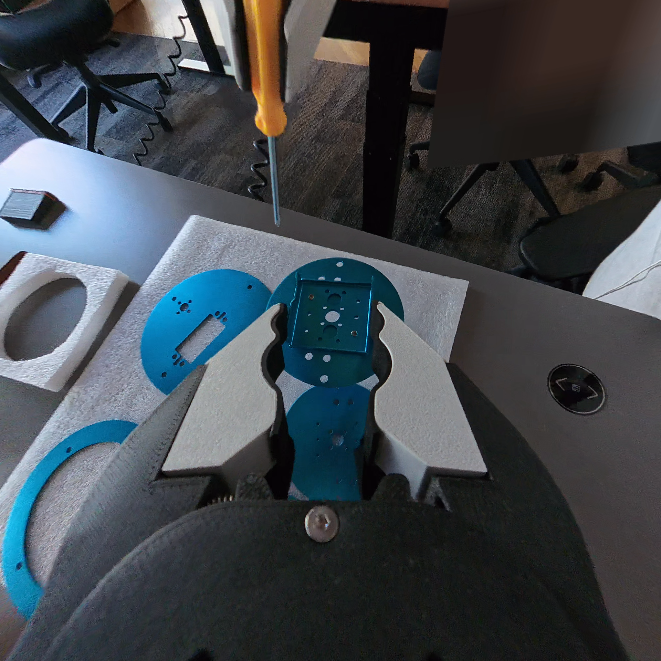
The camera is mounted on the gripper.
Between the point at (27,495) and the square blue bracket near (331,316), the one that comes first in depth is the square blue bracket near (331,316).
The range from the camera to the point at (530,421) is 7.4 inches.
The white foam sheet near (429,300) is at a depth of 8.9 inches.
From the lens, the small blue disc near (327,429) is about 7.6 inches away.
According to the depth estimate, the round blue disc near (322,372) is 5.8 inches from the camera.
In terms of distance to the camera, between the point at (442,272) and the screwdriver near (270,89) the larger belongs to the point at (442,272).
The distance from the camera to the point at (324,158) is 52.6 inches.
